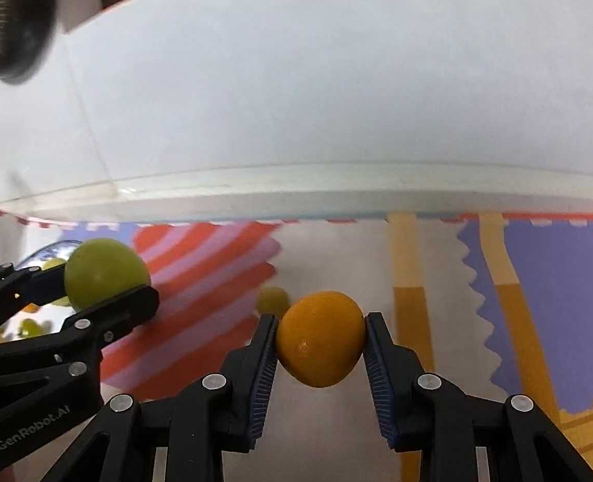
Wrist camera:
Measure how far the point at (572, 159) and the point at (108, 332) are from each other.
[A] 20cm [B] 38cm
[B]
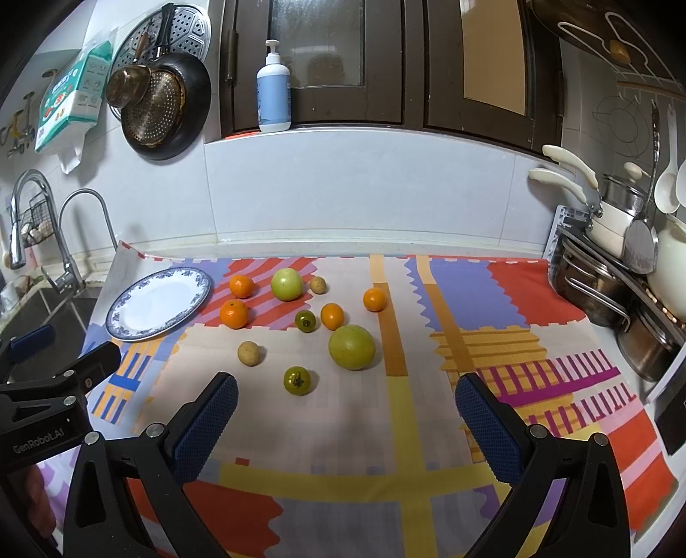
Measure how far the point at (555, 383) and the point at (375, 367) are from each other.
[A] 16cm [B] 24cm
[B]
